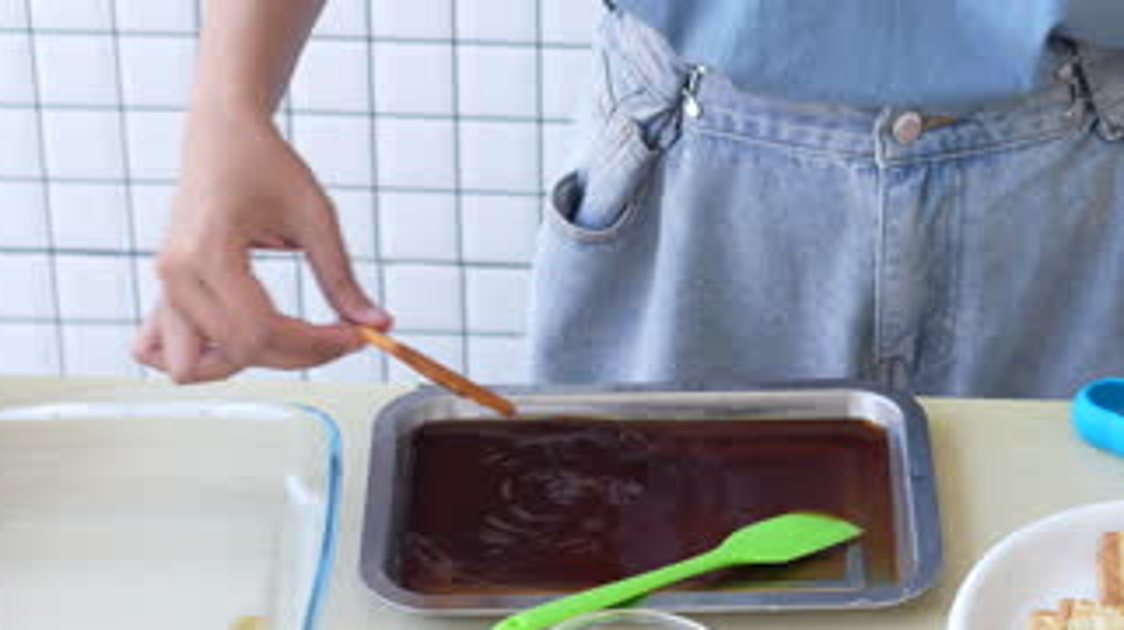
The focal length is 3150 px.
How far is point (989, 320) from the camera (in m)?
1.65
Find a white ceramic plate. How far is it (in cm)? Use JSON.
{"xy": [1069, 575], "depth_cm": 136.9}
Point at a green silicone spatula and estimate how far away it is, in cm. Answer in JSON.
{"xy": [726, 554], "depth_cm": 136.6}
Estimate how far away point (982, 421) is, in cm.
150.2
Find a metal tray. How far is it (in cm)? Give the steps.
Location: (670, 404)
Endpoints: (369, 488), (929, 488)
Apparent size = 929 - 369 = 560 px
Physical size ~ 25.6 cm
Distance = focal length * physical size / apparent size = 3150 * 25.6 / 560 = 144.0 cm
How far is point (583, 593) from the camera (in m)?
1.35
